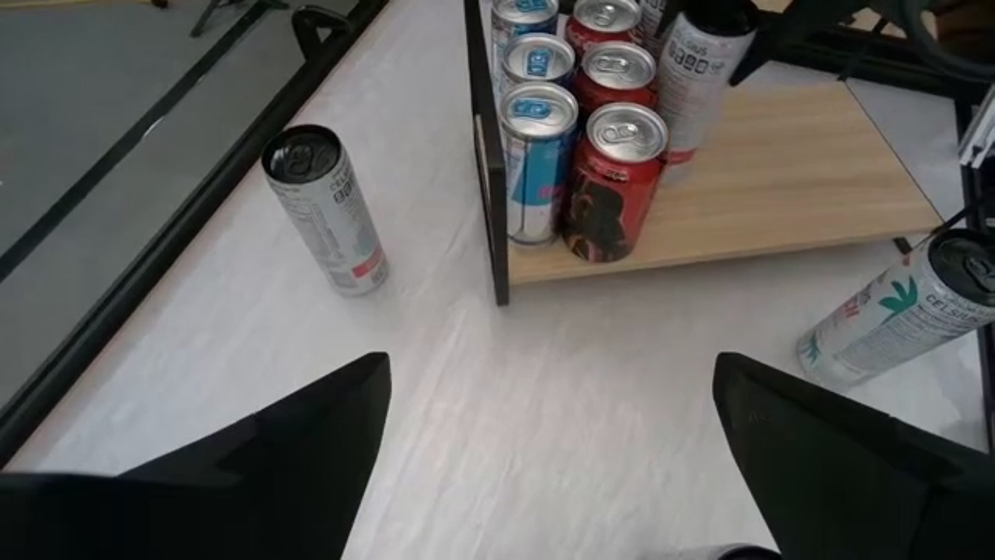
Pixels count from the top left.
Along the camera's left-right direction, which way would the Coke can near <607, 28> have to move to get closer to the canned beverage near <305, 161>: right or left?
left
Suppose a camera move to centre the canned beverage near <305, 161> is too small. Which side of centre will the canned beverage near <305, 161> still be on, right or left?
left
